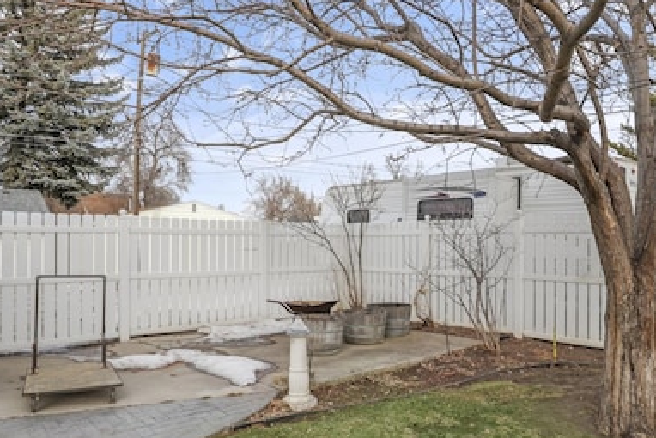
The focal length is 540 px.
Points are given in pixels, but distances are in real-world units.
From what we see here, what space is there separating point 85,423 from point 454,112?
12.5ft

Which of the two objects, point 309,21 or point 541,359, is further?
point 541,359

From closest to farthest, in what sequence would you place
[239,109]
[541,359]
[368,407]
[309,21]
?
[309,21] < [239,109] < [368,407] < [541,359]

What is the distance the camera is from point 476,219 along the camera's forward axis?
9204 millimetres

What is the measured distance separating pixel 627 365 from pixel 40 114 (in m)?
16.2

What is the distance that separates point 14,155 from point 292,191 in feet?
44.0

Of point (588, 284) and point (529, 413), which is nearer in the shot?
point (529, 413)

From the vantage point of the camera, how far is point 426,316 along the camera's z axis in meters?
8.79

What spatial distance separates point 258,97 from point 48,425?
307 centimetres

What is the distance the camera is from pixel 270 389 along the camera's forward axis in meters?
5.22

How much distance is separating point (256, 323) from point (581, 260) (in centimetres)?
514

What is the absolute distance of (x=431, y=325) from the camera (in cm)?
861

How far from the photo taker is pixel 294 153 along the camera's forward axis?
155 inches

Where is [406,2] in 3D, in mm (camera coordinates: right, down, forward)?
(574, -1528, 4012)

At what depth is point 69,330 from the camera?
7457 mm

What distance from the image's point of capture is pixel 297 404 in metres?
4.69

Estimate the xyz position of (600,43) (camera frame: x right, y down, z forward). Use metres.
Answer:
(2.32, -1.47, 4.58)

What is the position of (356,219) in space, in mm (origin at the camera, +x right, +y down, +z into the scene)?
(696, 32, 12690)

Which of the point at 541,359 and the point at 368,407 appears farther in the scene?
the point at 541,359

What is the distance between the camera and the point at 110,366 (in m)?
5.83

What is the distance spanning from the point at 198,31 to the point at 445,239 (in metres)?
5.72

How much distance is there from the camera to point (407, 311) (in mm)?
7953

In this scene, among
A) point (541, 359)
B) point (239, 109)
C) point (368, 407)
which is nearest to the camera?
point (239, 109)
